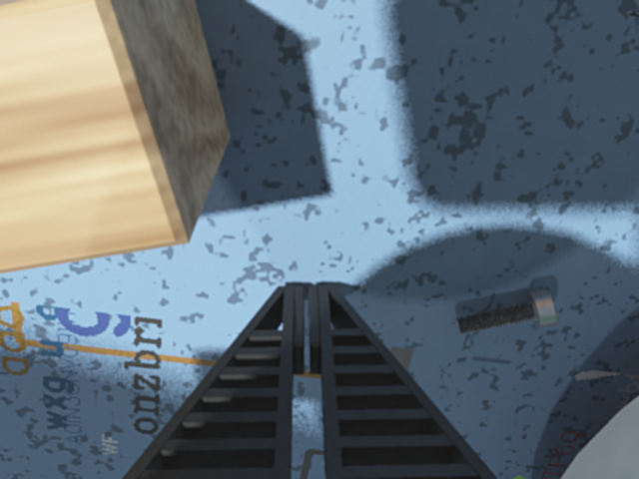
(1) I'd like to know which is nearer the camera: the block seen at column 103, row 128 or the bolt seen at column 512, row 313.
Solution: the block
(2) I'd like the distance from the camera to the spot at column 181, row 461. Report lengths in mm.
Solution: 78 millimeters
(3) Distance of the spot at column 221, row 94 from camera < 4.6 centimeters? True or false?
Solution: false
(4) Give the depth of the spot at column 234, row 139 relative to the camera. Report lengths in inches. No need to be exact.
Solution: 4 inches
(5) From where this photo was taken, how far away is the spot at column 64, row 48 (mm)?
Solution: 57 millimeters
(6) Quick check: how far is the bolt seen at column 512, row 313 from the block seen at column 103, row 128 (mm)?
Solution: 89 millimeters
